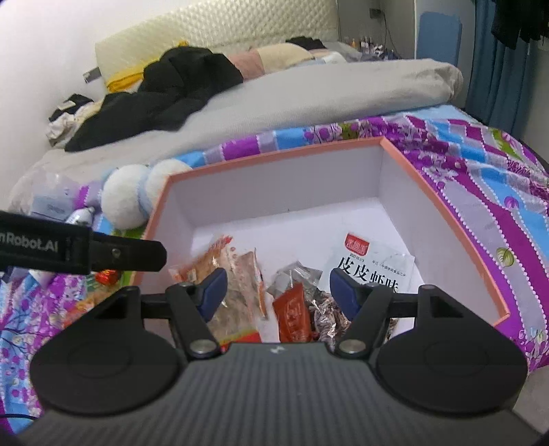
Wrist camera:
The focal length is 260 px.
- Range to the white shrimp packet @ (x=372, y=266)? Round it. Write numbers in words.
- thirty-one centimetres
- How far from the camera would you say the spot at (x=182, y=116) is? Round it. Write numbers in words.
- sixty-eight centimetres
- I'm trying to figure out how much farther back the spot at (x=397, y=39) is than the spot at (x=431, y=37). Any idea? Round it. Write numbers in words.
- thirty centimetres
